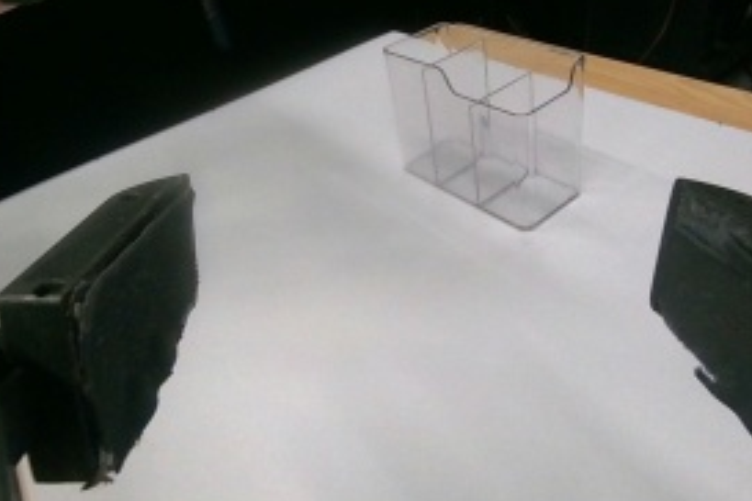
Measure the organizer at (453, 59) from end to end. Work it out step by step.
Actual size ≈ 12.4 cm
Edges: (483, 31), (483, 207)
Size in the image = 207 - 31 = 176 px
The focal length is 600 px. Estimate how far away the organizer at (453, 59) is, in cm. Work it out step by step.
Distance from the camera = focal length · actual size / size in the image = 600 · 12.4 / 176 = 42.3 cm
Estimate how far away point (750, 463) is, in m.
0.245
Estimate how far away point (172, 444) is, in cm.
30.1
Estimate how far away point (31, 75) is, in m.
1.209
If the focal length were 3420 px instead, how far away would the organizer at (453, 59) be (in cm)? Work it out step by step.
Distance from the camera = focal length · actual size / size in the image = 3420 · 12.4 / 176 = 241.0 cm
